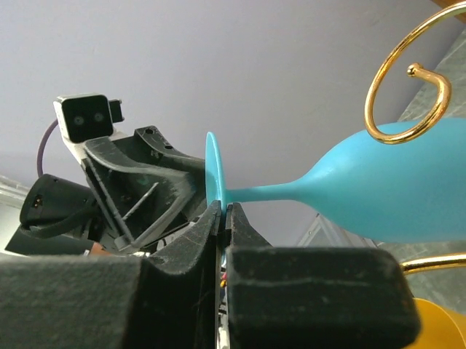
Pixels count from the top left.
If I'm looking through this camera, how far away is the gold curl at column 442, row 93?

around 9.7 cm

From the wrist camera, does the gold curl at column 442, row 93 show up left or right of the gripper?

right

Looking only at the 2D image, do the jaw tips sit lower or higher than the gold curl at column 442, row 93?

lower

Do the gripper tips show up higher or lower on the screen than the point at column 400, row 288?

higher

